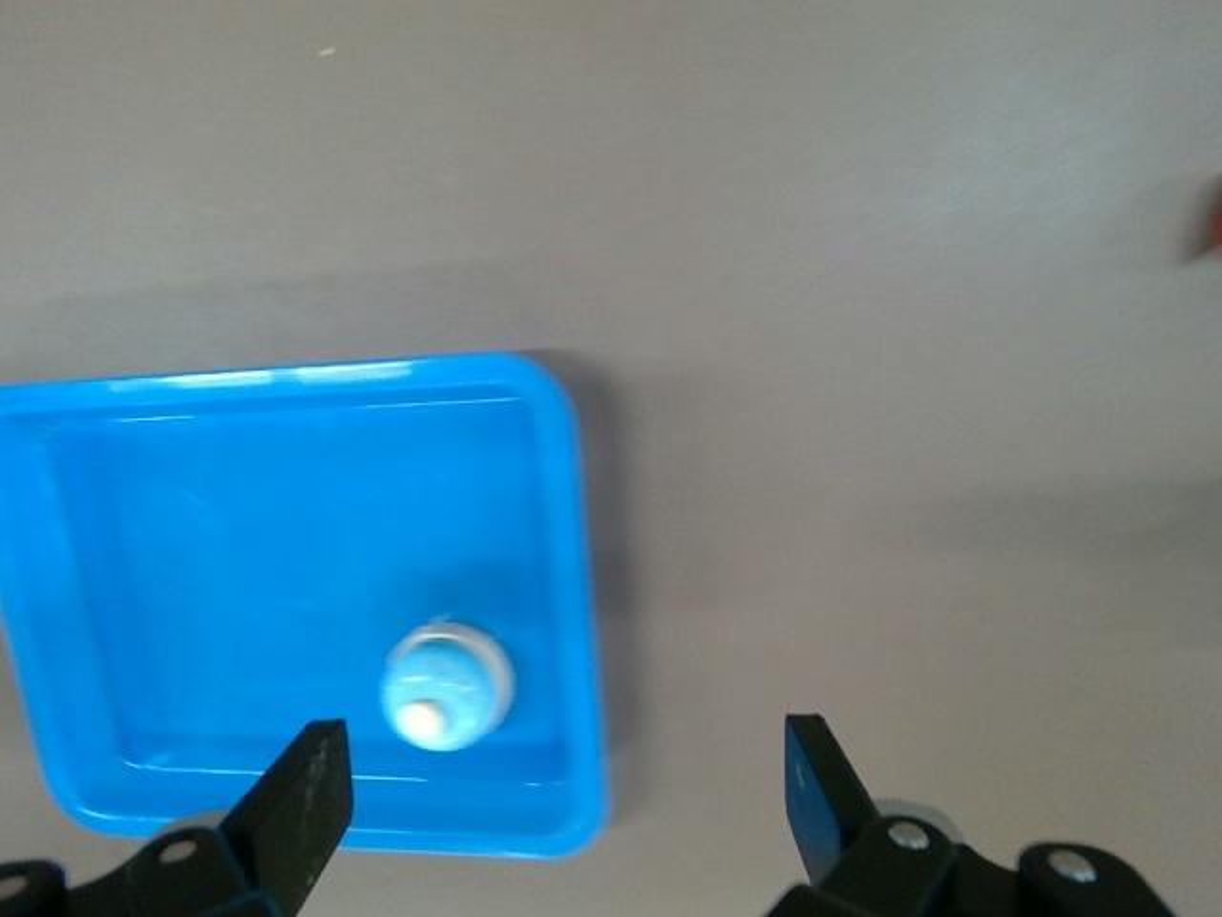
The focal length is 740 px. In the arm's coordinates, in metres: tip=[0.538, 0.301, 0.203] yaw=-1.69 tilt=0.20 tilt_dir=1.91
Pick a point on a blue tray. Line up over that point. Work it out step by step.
Blue tray: at (226, 543)
Spot straight below the gripper: (665, 499)
Offset right in the image ≈ -0.239 m
Offset up in the image ≈ -0.032 m
Image right, in the arm's axes = (cos(yaw), sin(yaw)) = (cos(-1.69), sin(-1.69)) = (-0.119, -0.993)
Image up, in the arm's axes = (-sin(yaw), cos(yaw)) = (0.993, -0.119)
Move = offset right × image right + offset up × image up = -0.239 × (-0.119, -0.993) + (-0.032) × (0.993, -0.119) = (-0.003, 0.241) m
New position = tip + move = (0.538, 0.301) + (-0.003, 0.241) = (0.535, 0.542) m
Length of the move = √((-0.003)² + 0.241²) = 0.241 m
Lined up before moving (within 0.02 m)? 0.241 ≥ 0.02, so no
